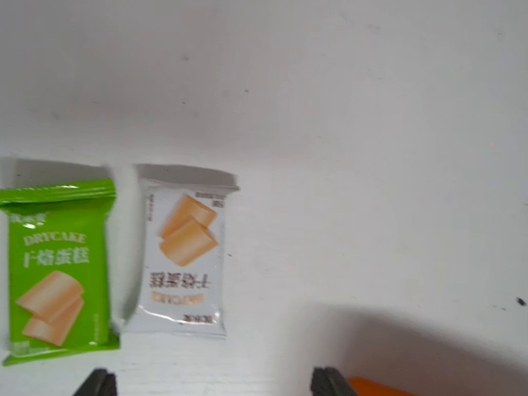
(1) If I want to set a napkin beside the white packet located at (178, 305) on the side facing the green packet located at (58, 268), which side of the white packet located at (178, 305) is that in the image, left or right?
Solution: left
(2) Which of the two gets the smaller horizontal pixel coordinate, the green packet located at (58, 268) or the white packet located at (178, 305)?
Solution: the green packet
